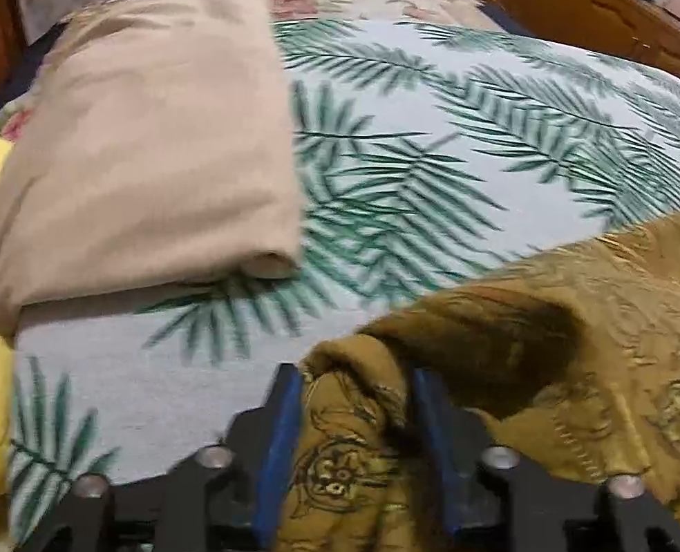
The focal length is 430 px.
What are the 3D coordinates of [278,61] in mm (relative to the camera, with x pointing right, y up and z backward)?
(-35, 117, -211)

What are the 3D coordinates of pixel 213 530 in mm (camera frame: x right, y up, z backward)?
(-23, -45, -63)

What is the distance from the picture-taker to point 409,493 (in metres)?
0.091

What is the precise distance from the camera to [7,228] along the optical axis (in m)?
0.150

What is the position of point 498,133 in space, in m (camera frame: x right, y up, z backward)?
(0.093, 0.084, -0.228)

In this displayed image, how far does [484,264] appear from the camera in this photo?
16.6 centimetres

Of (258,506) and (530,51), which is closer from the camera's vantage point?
(258,506)

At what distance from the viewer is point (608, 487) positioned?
6.2cm

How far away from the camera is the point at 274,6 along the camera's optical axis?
99.7 centimetres

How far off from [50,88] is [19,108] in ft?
1.858

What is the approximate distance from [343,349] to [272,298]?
1.71 inches

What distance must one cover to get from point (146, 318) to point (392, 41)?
0.272 metres

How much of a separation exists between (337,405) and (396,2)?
1.360 meters

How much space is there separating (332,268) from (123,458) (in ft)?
0.328

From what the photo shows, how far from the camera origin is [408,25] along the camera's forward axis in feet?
1.050

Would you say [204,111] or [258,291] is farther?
[204,111]

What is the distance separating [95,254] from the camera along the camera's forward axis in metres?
0.134

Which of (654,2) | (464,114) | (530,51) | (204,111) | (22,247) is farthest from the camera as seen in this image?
(654,2)

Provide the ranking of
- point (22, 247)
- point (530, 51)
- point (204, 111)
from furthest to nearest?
point (530, 51)
point (204, 111)
point (22, 247)

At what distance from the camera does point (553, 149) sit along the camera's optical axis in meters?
0.226

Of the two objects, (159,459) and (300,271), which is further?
(300,271)

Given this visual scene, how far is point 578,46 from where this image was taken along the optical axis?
140.7cm

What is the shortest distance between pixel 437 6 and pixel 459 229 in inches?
52.18
